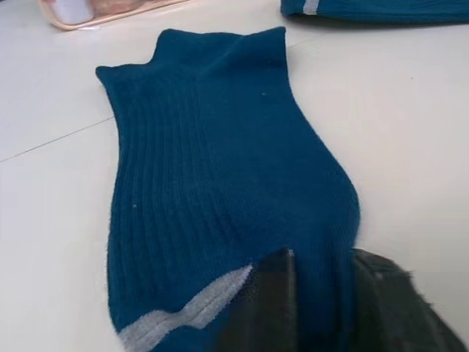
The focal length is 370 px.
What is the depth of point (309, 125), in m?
0.153
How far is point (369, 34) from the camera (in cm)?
21.8
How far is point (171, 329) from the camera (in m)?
0.091
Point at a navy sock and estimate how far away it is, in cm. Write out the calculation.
Location: (228, 181)
Opposite edges: (111, 229), (358, 215)
Apparent span = sqrt((358 - 111)**2 + (229 - 215)**2) = 247 px
True span ~ 7.8 cm
Distance = focal length * true span / apparent span = 370 * 7.8 / 247 = 11.7 cm
